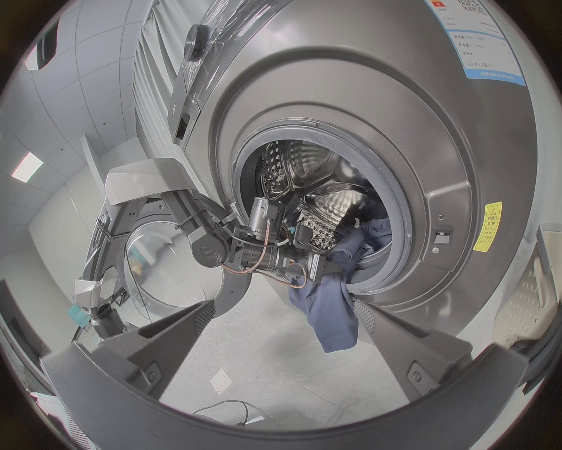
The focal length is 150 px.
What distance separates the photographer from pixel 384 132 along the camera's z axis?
0.102 metres

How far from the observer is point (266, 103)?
149 millimetres

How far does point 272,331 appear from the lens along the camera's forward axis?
1.874 feet

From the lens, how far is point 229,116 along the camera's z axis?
0.194 m

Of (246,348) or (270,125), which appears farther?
(246,348)

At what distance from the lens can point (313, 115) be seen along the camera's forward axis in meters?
0.131

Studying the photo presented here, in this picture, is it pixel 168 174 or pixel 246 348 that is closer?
pixel 168 174

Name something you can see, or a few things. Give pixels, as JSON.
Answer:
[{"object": "hanging garment", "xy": [331, 311]}]

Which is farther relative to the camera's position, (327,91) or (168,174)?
(168,174)

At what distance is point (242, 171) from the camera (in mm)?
255

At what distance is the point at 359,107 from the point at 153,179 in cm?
26.9

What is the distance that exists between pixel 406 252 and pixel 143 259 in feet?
1.868

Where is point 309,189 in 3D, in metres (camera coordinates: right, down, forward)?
(0.110, -0.135, 0.569)

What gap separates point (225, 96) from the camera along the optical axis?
0.164 metres

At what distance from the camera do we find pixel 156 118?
1.084 m

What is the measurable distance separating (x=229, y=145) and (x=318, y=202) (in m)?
0.439

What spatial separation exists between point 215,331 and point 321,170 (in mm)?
913

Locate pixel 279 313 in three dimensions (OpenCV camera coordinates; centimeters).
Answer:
(-0.7, 41.1, 64.1)
